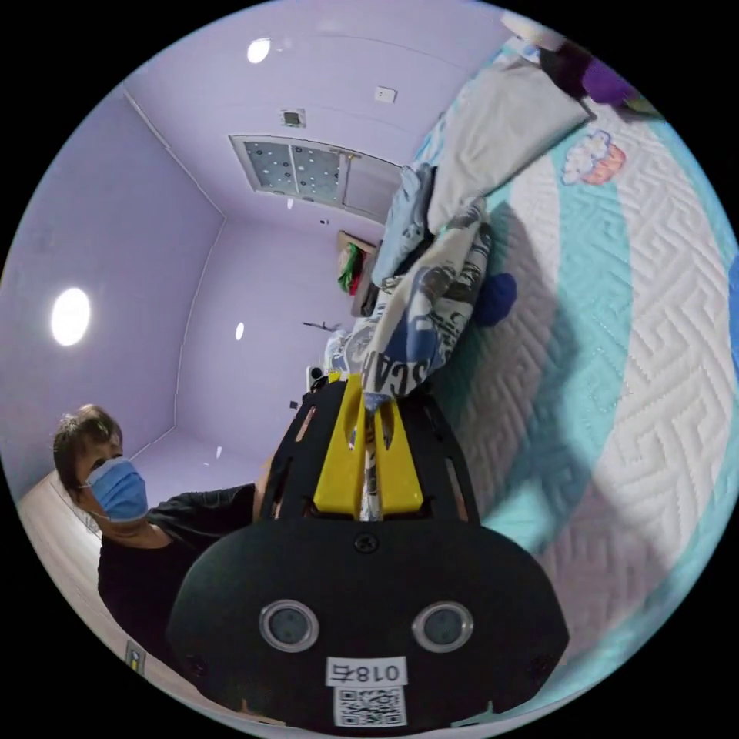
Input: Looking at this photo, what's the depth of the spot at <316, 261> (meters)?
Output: Roughly 2.54m.
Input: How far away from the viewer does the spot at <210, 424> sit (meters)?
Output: 2.60m.
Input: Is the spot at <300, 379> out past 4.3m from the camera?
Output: no
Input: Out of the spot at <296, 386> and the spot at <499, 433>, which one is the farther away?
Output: The spot at <296, 386> is further.
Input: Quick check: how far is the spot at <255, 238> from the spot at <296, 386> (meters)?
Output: My estimate is 2.11m.
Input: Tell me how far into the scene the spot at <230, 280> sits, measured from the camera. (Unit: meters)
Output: That's 2.37m.
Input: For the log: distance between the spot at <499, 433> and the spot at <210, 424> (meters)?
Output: About 3.49m, straight-line.
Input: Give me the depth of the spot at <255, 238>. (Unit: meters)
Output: I'd say 2.34m.
